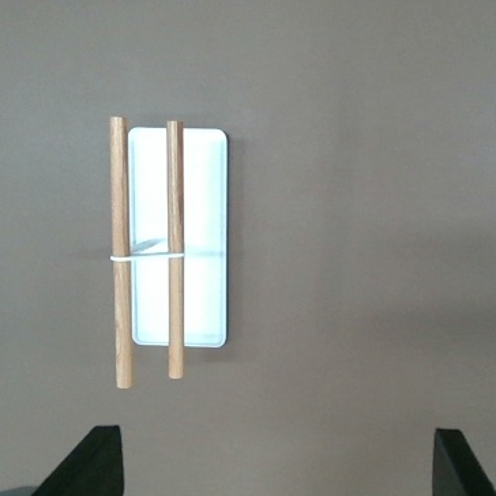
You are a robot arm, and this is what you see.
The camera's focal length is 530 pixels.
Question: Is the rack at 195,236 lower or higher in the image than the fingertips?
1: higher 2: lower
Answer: 1: higher

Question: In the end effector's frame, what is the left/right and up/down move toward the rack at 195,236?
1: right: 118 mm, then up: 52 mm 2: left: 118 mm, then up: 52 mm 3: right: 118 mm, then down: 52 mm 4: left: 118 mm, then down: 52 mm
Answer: 2: left: 118 mm, then up: 52 mm

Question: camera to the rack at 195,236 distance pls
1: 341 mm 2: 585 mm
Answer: 2: 585 mm

